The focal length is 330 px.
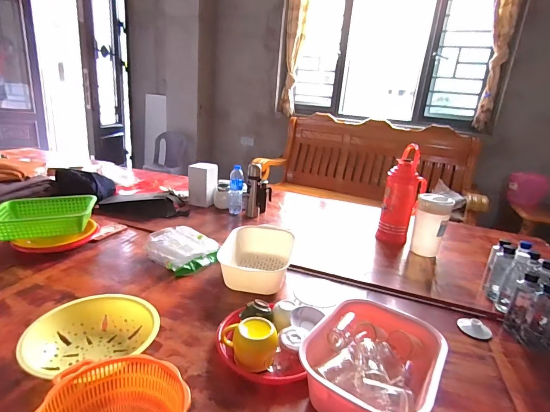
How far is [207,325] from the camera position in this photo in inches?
32.72

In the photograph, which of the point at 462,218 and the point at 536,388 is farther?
the point at 462,218

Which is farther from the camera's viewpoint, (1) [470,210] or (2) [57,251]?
(1) [470,210]

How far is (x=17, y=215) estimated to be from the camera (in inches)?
46.18

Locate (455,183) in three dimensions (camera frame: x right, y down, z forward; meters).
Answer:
(1.393, -0.171, 2.532)

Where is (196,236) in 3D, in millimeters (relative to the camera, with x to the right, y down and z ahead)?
(-276, 107, 1158)

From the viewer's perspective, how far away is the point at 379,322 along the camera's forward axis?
2.439 feet

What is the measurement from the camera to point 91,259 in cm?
109.0

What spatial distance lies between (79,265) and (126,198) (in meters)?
0.522

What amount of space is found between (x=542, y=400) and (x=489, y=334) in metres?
0.181

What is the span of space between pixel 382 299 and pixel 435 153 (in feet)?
6.593

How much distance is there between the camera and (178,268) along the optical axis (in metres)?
1.027

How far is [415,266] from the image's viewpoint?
120.4 centimetres

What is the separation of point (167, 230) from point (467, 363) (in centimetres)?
96.8

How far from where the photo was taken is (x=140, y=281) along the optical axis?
0.976 meters

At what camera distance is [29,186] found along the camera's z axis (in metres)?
1.404

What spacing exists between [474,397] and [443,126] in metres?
2.292

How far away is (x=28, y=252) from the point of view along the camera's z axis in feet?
3.529

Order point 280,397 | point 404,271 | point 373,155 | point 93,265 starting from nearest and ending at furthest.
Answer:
1. point 280,397
2. point 93,265
3. point 404,271
4. point 373,155

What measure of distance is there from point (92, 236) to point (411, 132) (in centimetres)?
241.7

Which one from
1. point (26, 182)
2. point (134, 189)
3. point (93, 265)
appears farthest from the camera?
point (134, 189)

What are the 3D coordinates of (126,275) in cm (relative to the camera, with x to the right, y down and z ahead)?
(-45.5, 21.4, 100.7)

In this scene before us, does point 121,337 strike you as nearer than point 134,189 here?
Yes
